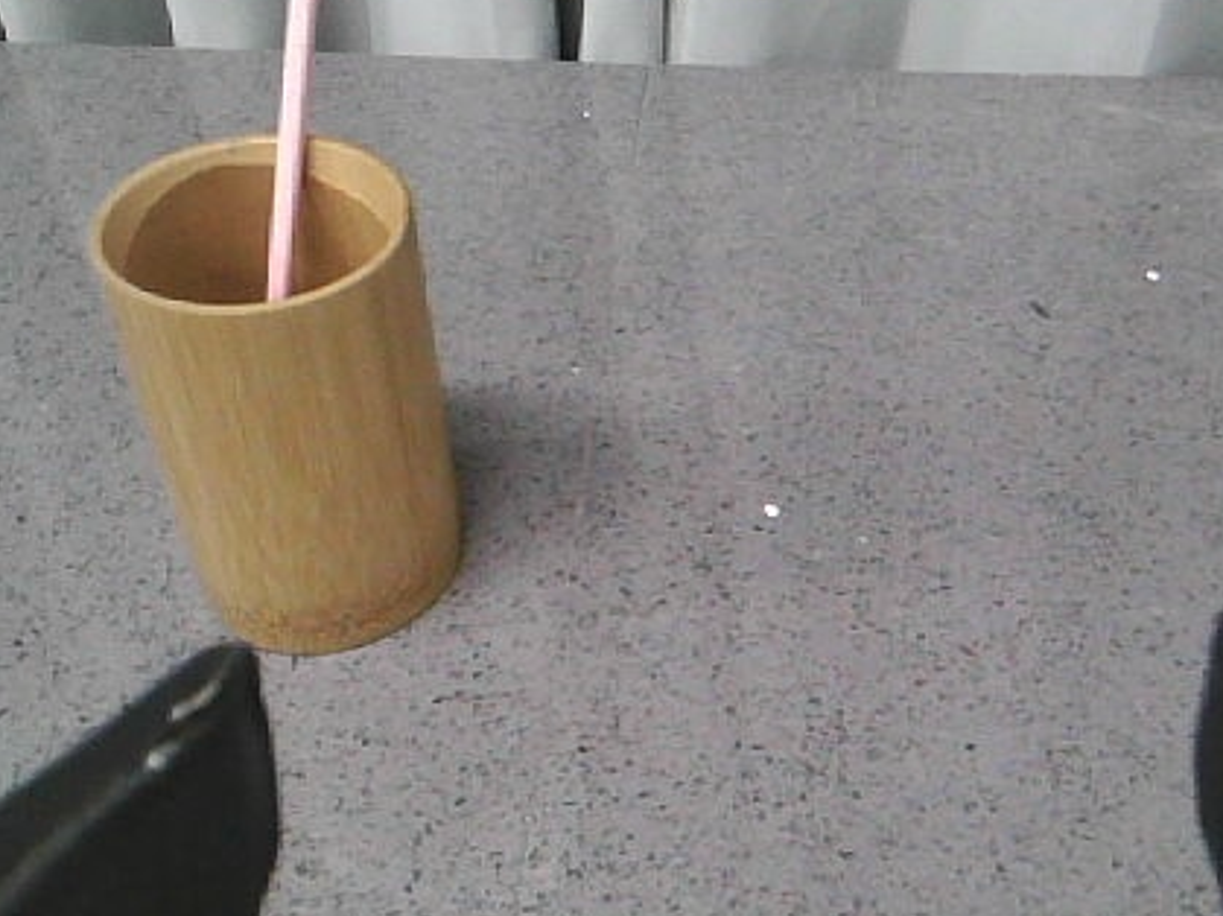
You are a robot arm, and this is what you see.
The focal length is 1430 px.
Question: Give me a length estimate for the bamboo cylinder.
Answer: About 14.7 cm.

Question: Looking at the bamboo cylinder, how wide is it?
Answer: I'd estimate 7.5 cm.

Question: Give me the depth of the bamboo cylinder.
Answer: It's roughly 36.0 cm from the lens.

